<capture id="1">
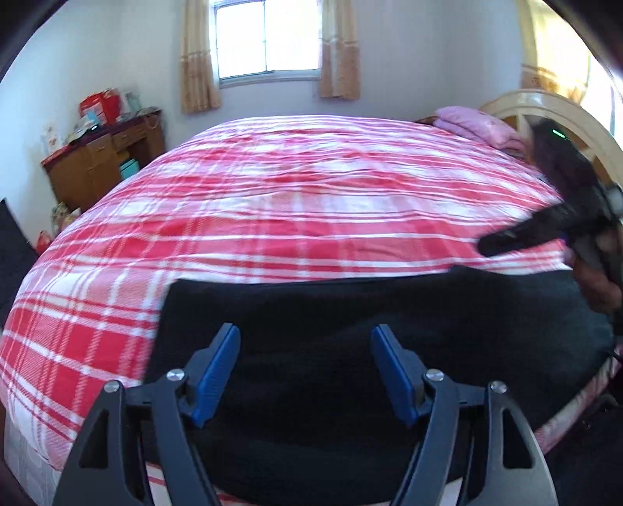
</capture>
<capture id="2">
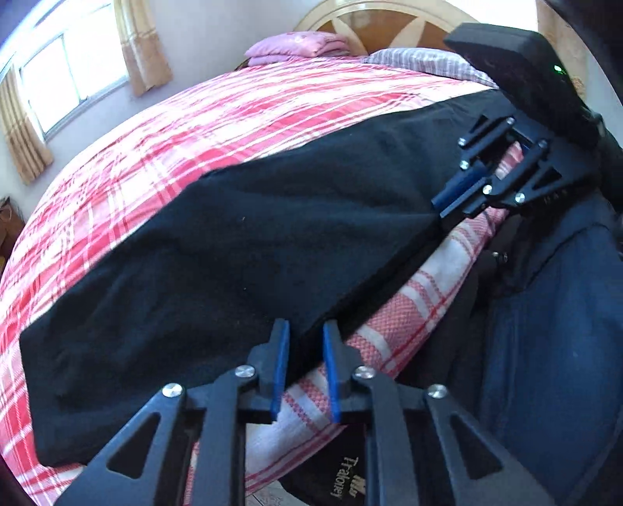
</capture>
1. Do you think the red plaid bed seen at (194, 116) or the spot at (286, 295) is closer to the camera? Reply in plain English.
The spot at (286, 295) sits closer.
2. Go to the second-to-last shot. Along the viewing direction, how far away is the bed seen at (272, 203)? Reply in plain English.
It's roughly 30 centimeters from the lens.
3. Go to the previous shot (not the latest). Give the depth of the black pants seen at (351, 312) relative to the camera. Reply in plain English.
About 16 centimeters from the camera.
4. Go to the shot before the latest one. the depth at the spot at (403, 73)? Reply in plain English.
Close to 161 centimeters.
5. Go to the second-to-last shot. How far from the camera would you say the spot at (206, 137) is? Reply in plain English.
That's 79 centimeters.
